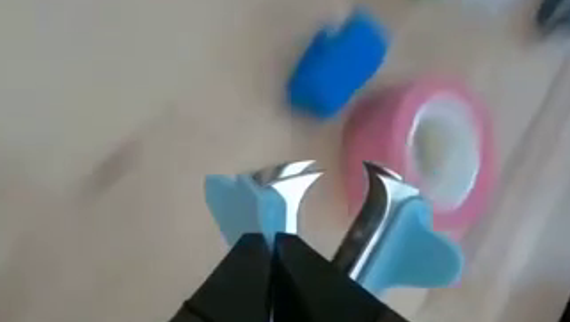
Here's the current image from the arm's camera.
In camera coordinates, pixel (208, 162) has a depth of 20 centimetres.
The scene depth at pixel (29, 32) is 16 centimetres.
The 3D distance between pixel (73, 120) and pixel (29, 32) comes to 3 centimetres.
Measured from the camera, pixel (173, 98) is 19 centimetres away.
The depth of pixel (73, 120) is 17 centimetres.
Measured in 3D, the distance from pixel (546, 217) to pixel (251, 86) is 21 centimetres.
